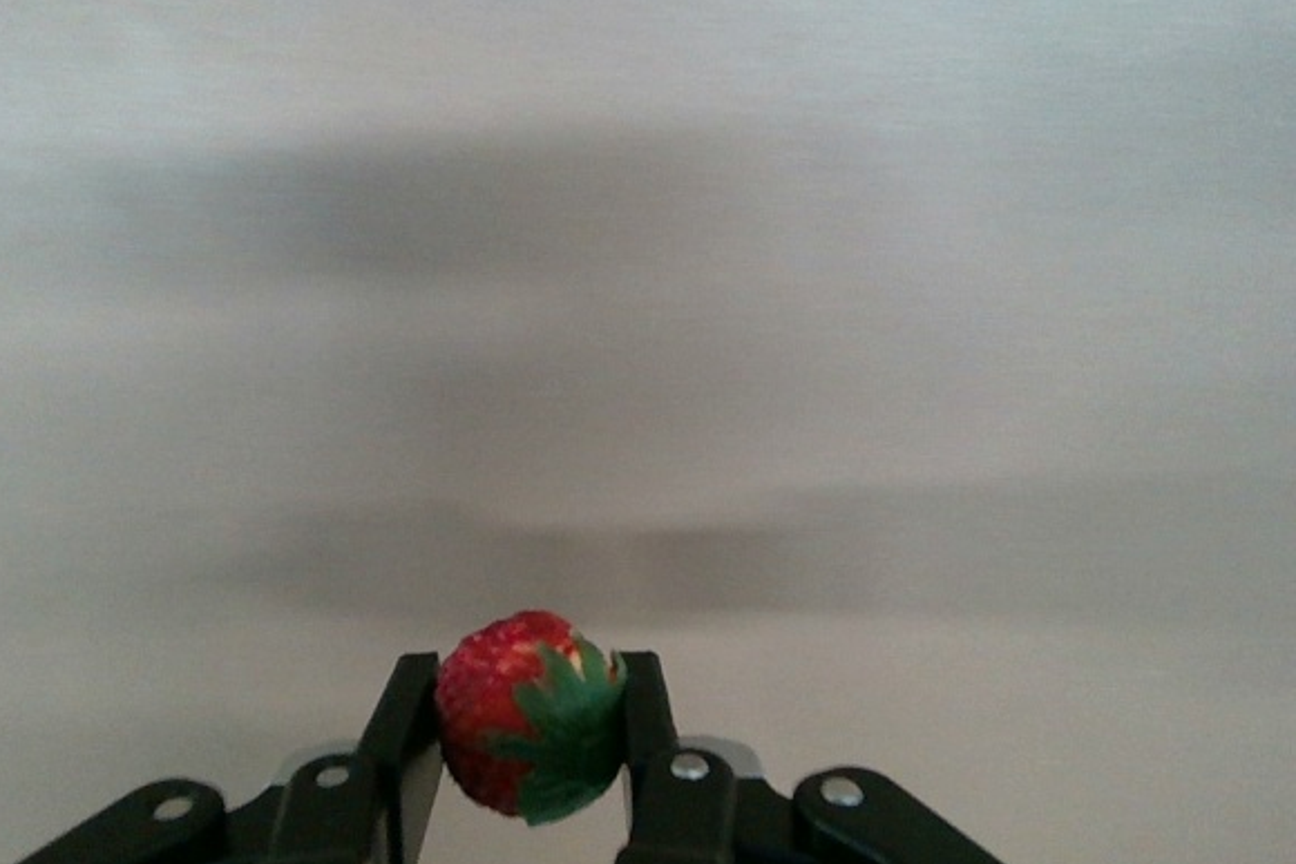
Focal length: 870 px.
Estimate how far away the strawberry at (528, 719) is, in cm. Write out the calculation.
True size ~ 3.3 cm
Endpoints: (526, 820), (532, 610)
Apparent size = sqrt((532 - 526)**2 + (820 - 610)**2) = 210 px
Distance = focal length * true size / apparent size = 870 * 3.3 / 210 = 13.7 cm
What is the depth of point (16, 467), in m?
0.23
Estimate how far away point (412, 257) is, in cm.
19.5
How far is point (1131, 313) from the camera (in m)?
0.18
